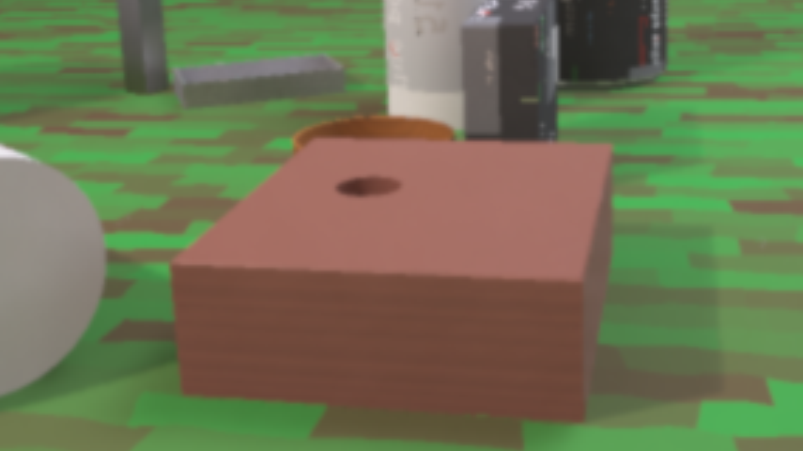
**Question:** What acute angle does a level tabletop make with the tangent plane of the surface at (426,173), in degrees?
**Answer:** 0 degrees.

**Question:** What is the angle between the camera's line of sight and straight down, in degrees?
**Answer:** 71 degrees.

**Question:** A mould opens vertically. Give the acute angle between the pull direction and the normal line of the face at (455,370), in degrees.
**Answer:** 90 degrees.

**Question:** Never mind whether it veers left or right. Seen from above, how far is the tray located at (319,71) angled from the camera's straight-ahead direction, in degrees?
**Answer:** 74 degrees.

